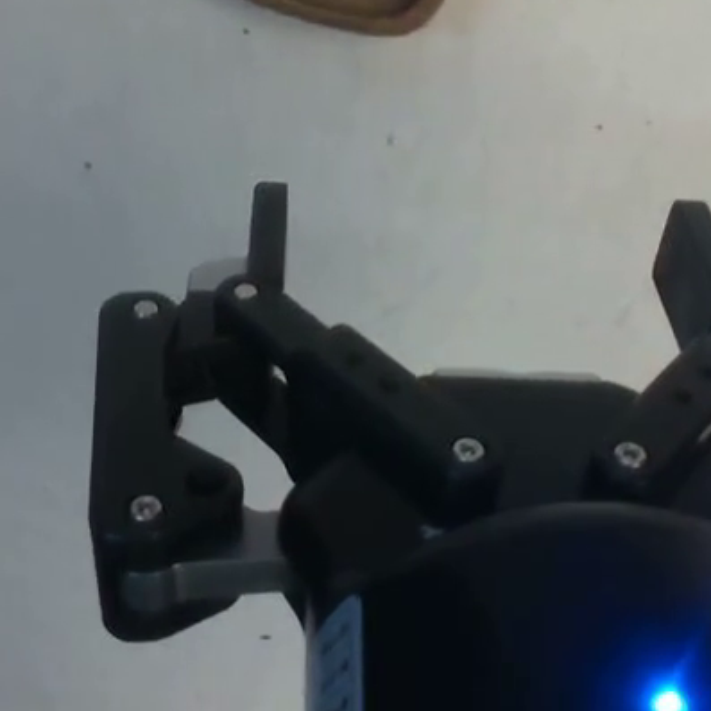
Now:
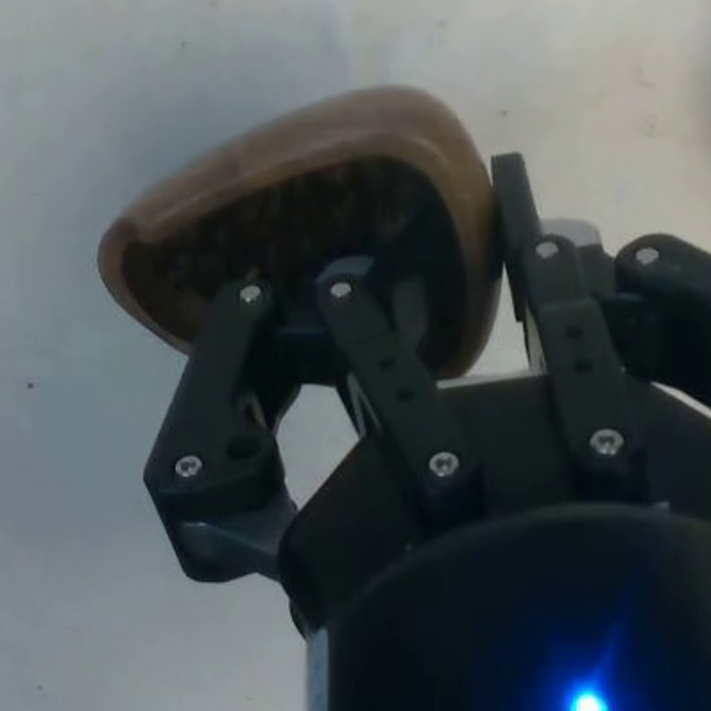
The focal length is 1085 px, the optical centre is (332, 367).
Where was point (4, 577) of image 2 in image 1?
[27, 371]
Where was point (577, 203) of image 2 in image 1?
[670, 22]
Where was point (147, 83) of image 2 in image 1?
out of view
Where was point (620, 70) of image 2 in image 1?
out of view
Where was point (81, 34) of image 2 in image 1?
out of view
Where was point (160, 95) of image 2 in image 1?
out of view
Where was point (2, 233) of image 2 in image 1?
out of view
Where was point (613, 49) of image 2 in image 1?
out of view
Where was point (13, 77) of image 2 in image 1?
out of view
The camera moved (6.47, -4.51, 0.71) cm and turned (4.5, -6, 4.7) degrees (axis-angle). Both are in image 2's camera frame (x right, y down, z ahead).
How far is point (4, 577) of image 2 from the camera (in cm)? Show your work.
Same point in image 1: (27, 371)
Lens distortion: small
Without the rotation = (27, 371) rotated by (-4.5, 6, -4.7) degrees = (150, 475)
Shift in x = 150 - 4 = 146 px
Pixels from centre = 150 - 332 = -182 px
Depth = (focal length * move right - pixels from centre * move ahead) / shift = (1085 * 6.47 - (-182) * 0.71) / 146 = (7019.95 - (-129.22)) / 146 = 7149.17 / 146 = 49.0 cm
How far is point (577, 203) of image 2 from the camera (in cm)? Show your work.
Same point in image 1: (670, 22)
Lens distortion: small
Without the rotation = (670, 22) rotated by (-4.5, 6, -4.7) degrees = (763, 71)
Shift in x = 763 - 577 = 186 px
Pixels from centre = 763 - 332 = 431 px
Depth = (focal length * move right - pixels from centre * move ahead) / shift = (1085 * 6.47 - 431 * 0.71) / 186 = (7019.95 - 306.01) / 186 = 6713.94 / 186 = 36.1 cm
